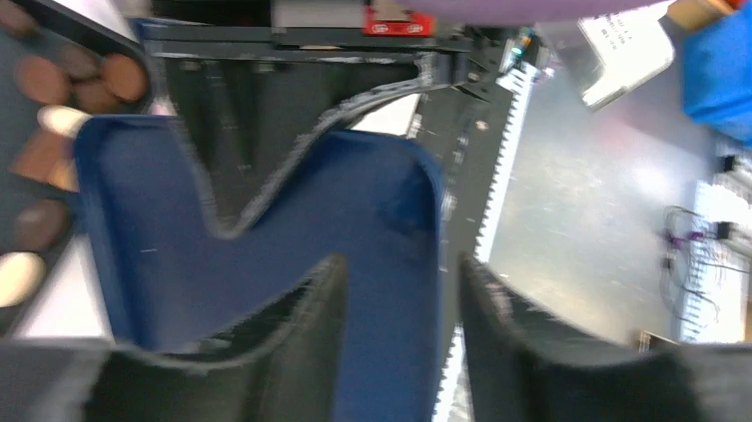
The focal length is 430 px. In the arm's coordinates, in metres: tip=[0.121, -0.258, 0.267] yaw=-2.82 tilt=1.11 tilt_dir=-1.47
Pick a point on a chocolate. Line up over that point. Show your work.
Chocolate: at (42, 224)
Where the gripper would land: (372, 260)
Gap right in the picture: about -0.177 m
Gap up in the picture: about 0.033 m
Picture right, in the arm's axes = (cos(yaw), sin(yaw)) = (cos(-2.82), sin(-2.82)) = (-0.949, -0.316)
Picture up, in the arm's axes = (-sin(yaw), cos(yaw)) = (0.316, -0.949)
Move = gap right * picture right + gap up * picture up = -0.177 * (-0.949, -0.316) + 0.033 * (0.316, -0.949) = (0.178, 0.025) m
Target = tip + move = (0.121, -0.258) + (0.178, 0.025) = (0.299, -0.233) m
Length of the move = sqrt(0.178^2 + 0.025^2) = 0.180 m
Already lined up (within 0.02 m)? 0.180 >= 0.02, so no
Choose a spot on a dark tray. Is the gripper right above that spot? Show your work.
Dark tray: at (6, 121)
Where the gripper would land: (372, 260)
Gap right in the picture: about -0.210 m
Gap up in the picture: about 0.110 m
Picture right, in the arm's axes = (cos(yaw), sin(yaw)) = (cos(-2.82), sin(-2.82)) = (-0.949, -0.316)
Picture up, in the arm's axes = (-sin(yaw), cos(yaw)) = (0.316, -0.949)
Move = gap right * picture right + gap up * picture up = -0.210 * (-0.949, -0.316) + 0.110 * (0.316, -0.949) = (0.234, -0.038) m
Target = tip + move = (0.121, -0.258) + (0.234, -0.038) = (0.355, -0.296) m
Length of the move = sqrt(0.234^2 + (-0.038)^2) = 0.237 m
Lined up (within 0.02 m)? 0.237 >= 0.02, so no
